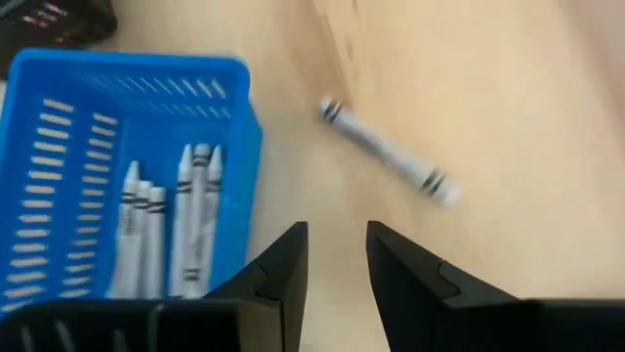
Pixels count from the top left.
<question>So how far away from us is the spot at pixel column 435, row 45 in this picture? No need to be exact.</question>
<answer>About 16 cm</answer>
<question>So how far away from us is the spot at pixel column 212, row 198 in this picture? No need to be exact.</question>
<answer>About 17 cm</answer>
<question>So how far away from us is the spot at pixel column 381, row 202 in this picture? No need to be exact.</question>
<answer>About 16 cm</answer>
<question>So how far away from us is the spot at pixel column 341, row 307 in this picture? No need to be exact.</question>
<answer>About 16 cm</answer>
